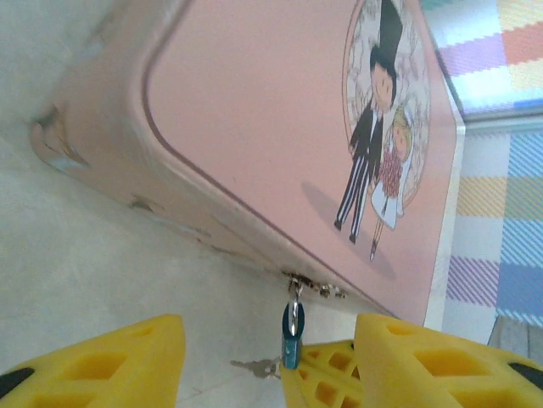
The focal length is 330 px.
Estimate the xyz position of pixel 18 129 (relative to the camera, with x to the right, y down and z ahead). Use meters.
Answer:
(-0.093, -0.028, 0.123)

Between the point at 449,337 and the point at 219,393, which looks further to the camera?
the point at 219,393

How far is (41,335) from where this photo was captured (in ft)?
0.434

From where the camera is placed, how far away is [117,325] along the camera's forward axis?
15.6cm

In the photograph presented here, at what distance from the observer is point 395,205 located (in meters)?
0.180

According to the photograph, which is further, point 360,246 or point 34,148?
point 360,246

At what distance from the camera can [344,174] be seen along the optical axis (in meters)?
0.137

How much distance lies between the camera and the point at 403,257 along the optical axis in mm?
193

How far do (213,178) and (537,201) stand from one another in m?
0.759

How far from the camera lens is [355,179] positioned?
0.474 ft

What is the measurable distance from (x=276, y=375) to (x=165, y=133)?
22.4cm

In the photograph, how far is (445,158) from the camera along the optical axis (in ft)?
0.847

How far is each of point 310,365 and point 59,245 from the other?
13.6 cm

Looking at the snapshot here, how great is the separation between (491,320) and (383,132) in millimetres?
637

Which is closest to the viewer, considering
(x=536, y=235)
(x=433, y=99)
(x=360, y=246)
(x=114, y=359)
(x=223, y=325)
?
(x=114, y=359)

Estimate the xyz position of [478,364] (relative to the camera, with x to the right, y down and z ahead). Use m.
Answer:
(0.041, 0.031, 0.064)

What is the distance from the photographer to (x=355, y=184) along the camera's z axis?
0.472 feet
